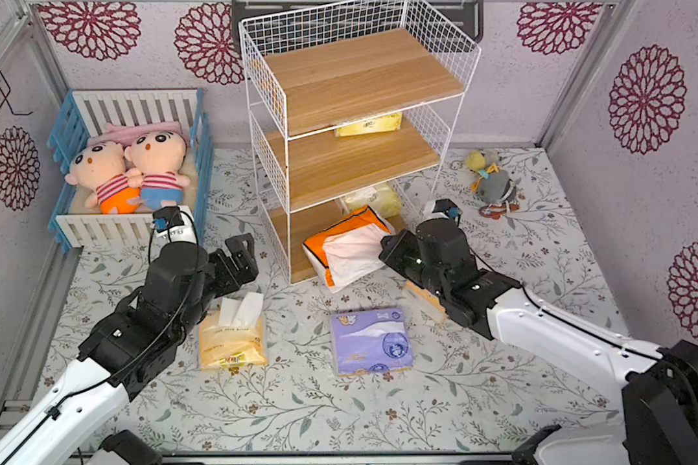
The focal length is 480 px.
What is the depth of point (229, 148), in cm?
124.4
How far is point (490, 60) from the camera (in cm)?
110.7
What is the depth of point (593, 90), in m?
1.10
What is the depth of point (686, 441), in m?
0.42
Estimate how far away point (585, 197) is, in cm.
112.4
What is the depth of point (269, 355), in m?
0.89
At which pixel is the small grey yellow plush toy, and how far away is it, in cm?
(493, 186), 108.6 cm
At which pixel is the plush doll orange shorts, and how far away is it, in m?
(102, 169), 1.020 m
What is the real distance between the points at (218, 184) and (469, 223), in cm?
59.5
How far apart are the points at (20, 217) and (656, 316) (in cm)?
126.4
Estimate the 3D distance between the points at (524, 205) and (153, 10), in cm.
93.4
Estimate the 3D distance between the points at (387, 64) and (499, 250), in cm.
51.5
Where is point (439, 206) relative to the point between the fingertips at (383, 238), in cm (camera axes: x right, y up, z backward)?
7.8, 5.9, 8.2
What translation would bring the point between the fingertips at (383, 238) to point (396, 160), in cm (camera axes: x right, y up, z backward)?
2.0, 14.1, 1.7
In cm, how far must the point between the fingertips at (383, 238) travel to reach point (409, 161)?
14.7
